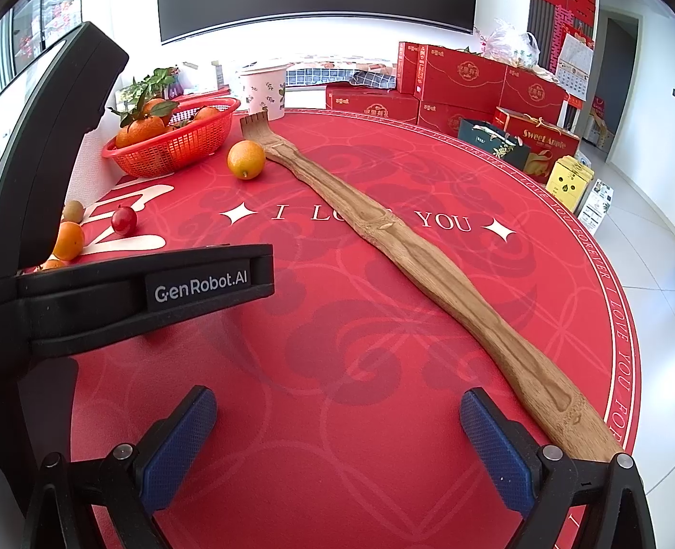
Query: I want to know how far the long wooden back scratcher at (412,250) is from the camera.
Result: 16.2cm
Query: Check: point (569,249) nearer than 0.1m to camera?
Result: no
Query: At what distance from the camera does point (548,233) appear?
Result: 20.0cm
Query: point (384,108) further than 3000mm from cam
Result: no
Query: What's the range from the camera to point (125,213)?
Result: 18.5cm
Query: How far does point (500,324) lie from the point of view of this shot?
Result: 12.7cm
